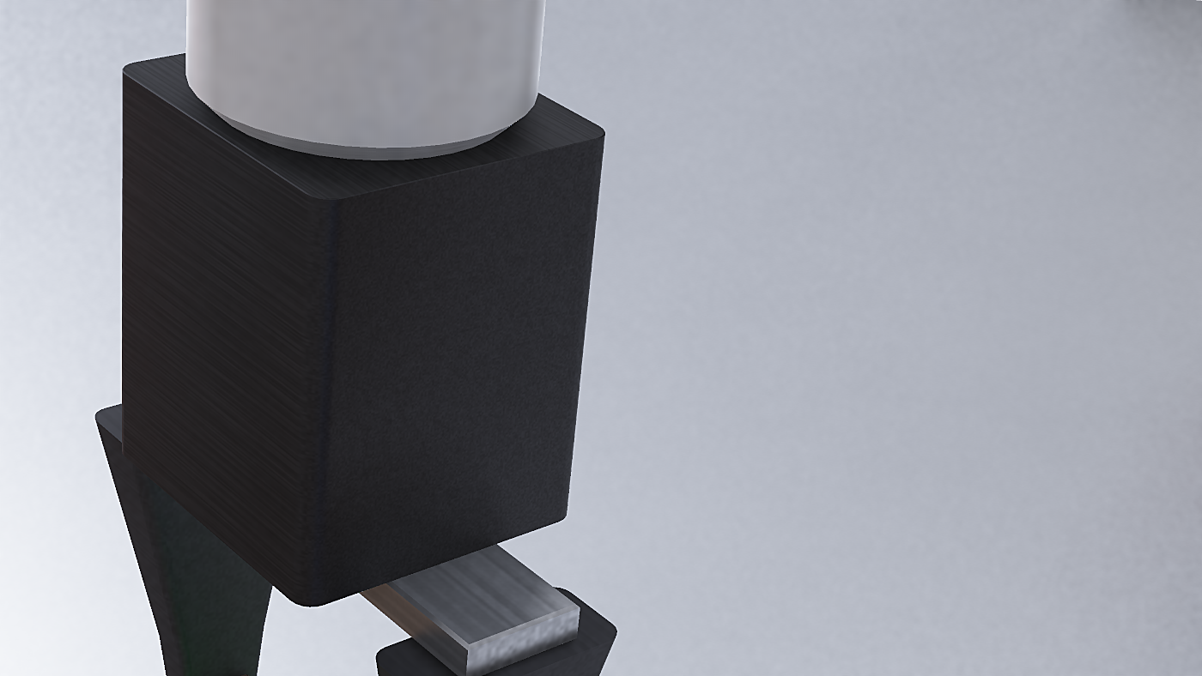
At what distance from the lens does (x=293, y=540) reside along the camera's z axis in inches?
12.21

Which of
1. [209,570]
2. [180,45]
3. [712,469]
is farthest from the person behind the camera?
[180,45]

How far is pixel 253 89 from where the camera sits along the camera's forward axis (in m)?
0.294

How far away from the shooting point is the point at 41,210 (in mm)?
879

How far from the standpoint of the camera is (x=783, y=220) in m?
0.861

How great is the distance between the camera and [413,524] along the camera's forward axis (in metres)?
0.319

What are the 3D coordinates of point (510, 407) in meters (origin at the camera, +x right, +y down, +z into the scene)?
(-0.012, 0.009, 0.322)

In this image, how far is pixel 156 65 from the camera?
1.049 ft

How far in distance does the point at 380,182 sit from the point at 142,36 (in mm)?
739

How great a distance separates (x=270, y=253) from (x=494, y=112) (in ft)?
0.109

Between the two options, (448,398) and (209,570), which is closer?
(448,398)

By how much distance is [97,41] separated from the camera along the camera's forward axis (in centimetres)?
100.1

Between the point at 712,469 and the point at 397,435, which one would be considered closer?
the point at 397,435

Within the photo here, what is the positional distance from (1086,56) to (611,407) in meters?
0.315

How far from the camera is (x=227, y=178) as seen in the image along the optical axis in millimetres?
301

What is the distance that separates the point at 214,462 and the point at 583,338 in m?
0.053

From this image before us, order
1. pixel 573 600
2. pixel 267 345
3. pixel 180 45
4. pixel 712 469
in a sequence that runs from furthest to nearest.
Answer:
1. pixel 180 45
2. pixel 712 469
3. pixel 573 600
4. pixel 267 345

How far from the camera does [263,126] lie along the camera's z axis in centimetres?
29.6

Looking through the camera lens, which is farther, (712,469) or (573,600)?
(712,469)

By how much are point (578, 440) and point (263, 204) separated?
0.455 metres

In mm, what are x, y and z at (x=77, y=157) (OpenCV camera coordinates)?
(-201, -69, 914)

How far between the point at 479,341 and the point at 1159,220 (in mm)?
586

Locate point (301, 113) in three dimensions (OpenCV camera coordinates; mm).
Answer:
(-37, -28, 293)
